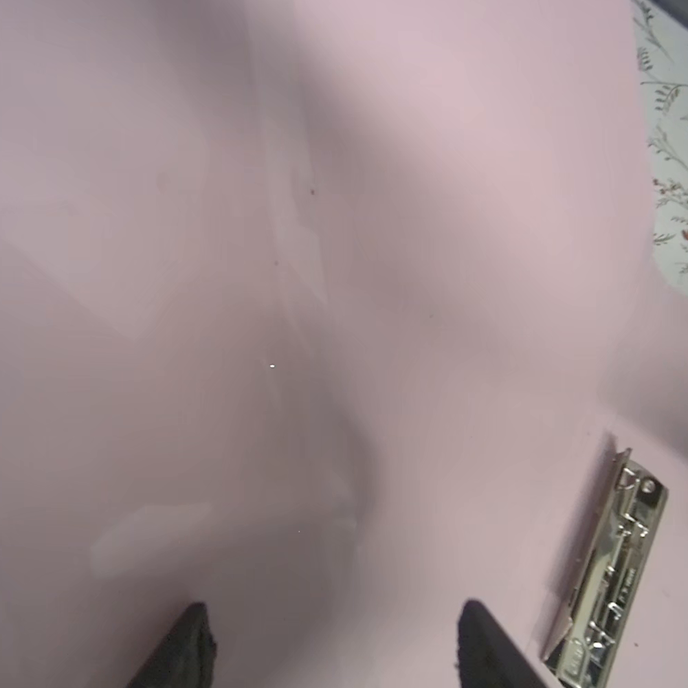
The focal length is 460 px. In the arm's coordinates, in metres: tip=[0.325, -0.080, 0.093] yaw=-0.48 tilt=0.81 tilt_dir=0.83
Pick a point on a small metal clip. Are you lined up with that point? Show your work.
Small metal clip: pixel (576, 652)
Going straight down, the gripper lands at: (274, 589)
Offset right in the image ≈ 0.123 m
Offset up in the image ≈ -0.026 m
Image right, in the arm's axes = (cos(yaw), sin(yaw)) = (cos(-0.48), sin(-0.48)) = (0.887, -0.462)
Image up, in the arm's axes = (-sin(yaw), cos(yaw)) = (0.462, 0.887)
Move = offset right · image right + offset up · image up = 0.123 · (0.887, -0.462) + (-0.026) · (0.462, 0.887) = (0.097, -0.080) m
New position = tip + move = (0.325, -0.080) + (0.097, -0.080) = (0.422, -0.160) m
Distance to move = √(0.097² + (-0.080)²) = 0.126 m
Lined up (within 0.02 m)? 0.126 ≥ 0.02, so no
